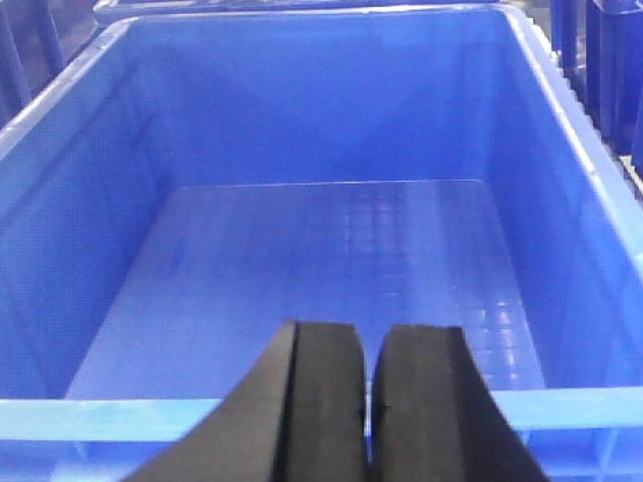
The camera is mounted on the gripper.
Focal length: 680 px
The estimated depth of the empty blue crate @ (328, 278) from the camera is 20.1 inches.
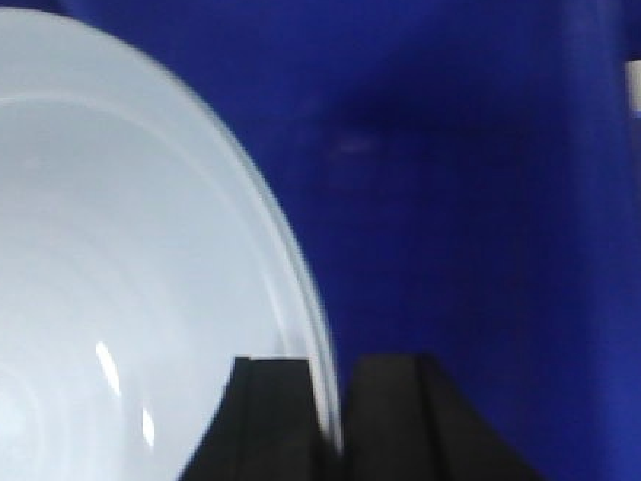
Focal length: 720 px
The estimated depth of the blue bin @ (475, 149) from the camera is 19.2 inches.
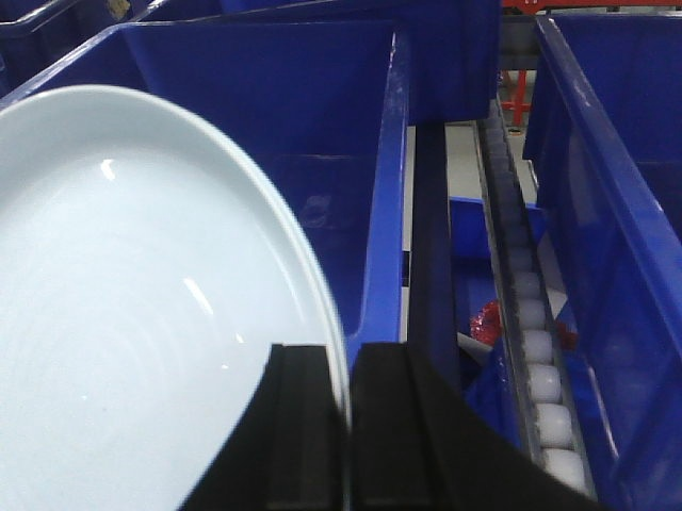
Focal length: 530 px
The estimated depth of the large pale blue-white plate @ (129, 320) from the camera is 6.4 inches.
